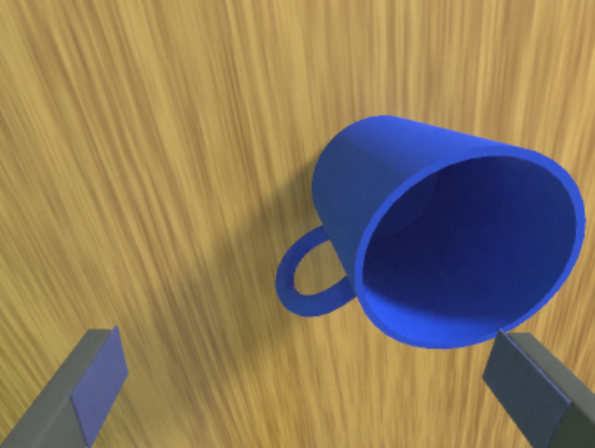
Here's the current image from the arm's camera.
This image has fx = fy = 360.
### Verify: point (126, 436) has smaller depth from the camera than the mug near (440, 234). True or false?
False

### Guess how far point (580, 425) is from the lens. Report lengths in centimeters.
I'd say 7.7 centimeters.

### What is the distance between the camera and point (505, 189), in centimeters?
I'd estimate 16.8 centimeters.

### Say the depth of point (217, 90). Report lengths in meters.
Approximately 0.205 meters.

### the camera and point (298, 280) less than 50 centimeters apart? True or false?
True

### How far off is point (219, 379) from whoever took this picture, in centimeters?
27.9 centimeters, roughly.

